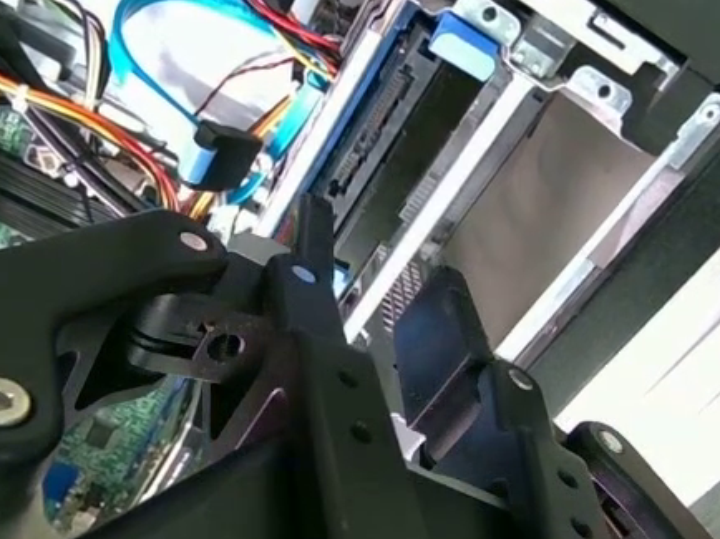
Give me the range from the camera to the surface at column 508, row 133. Report lengths in m. No need to be exact.
0.33 m
Say the depth of the surface at column 307, row 277. Report lengths in m. No need to be exact.
0.12 m
I need the actual distance from the surface at column 325, row 4 to the surface at column 508, row 133, not the on-screen one. Report lengths in m. No need to be exact.
0.11 m
Camera distance of the surface at column 314, row 509, in m? No need to be exact.
0.07 m
From where this photo was taken, how far away is the surface at column 694, row 125, in m? No need to be exact.
0.17 m
